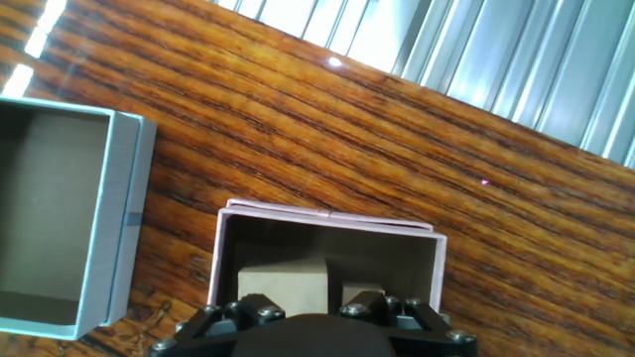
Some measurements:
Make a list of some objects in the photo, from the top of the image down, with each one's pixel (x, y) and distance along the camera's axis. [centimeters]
light blue box: [73, 178], 34.1 cm
pink box: [406, 259], 33.9 cm
wooden block: [299, 287], 28.1 cm
wooden block: [350, 290], 31.3 cm

